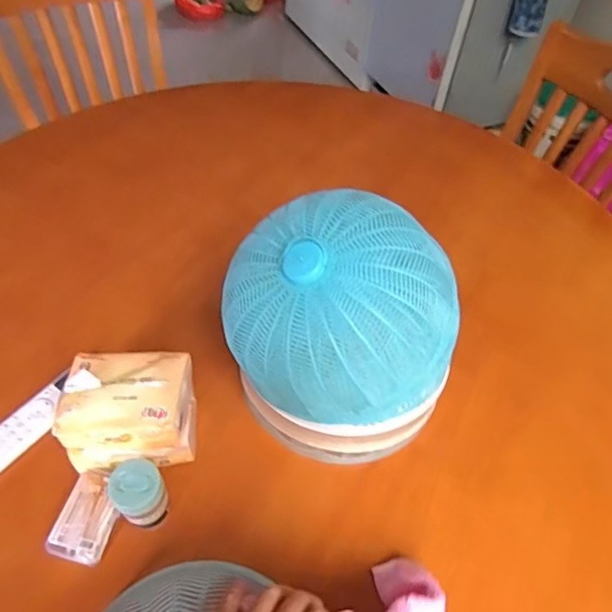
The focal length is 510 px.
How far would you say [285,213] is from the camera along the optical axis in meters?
0.517

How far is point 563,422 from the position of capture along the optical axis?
0.624 m

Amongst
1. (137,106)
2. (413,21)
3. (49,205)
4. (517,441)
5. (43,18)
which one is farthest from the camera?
(413,21)

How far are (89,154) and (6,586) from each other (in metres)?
0.671

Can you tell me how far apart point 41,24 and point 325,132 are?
0.766m

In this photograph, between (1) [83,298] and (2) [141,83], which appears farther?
(2) [141,83]

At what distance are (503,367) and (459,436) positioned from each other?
12.0cm

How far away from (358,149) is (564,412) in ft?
1.773

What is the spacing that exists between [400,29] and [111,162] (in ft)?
5.312

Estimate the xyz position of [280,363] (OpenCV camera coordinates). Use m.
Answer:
(-0.024, 0.053, 0.470)

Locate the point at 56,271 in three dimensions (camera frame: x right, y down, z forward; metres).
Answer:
(-0.375, -0.052, 0.769)

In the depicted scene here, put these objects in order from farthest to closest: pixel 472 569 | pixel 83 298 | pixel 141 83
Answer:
pixel 141 83 → pixel 83 298 → pixel 472 569

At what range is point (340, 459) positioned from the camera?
582 millimetres

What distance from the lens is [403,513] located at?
0.558 m

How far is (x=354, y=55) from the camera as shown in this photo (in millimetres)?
2333

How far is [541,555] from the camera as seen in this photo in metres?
0.532

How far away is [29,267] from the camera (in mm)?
759

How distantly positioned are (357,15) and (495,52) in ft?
2.357

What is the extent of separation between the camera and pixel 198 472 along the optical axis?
1.871 ft

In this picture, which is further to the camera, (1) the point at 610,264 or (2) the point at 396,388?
(1) the point at 610,264

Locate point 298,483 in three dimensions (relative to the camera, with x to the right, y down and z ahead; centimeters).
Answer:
(-0.9, 19.9, 57.4)

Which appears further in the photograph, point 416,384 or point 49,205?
point 49,205

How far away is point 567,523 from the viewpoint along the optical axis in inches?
21.85
